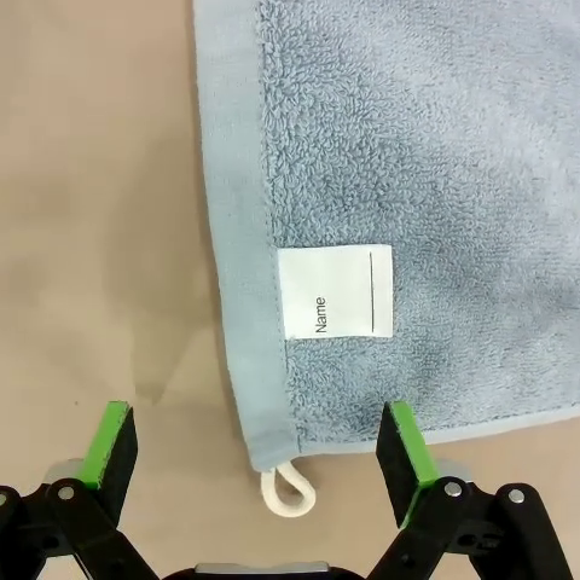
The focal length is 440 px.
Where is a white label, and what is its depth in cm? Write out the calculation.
Pixel: (336, 289)
Opposite edges: (281, 293), (391, 290)
Size in pixels = sqrt((391 - 281)**2 + (293 - 290)**2) = 110 px
True size ~ 3.5 cm
Depth = focal length * true size / size in pixels = 440 * 3.5 / 110 = 14.0 cm
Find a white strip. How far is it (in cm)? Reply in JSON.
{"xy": [288, 510], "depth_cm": 17.0}
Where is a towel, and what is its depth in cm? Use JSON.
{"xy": [444, 132], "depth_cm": 11.2}
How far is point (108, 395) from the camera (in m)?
0.157
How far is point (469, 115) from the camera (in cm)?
10.9
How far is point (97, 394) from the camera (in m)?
0.157
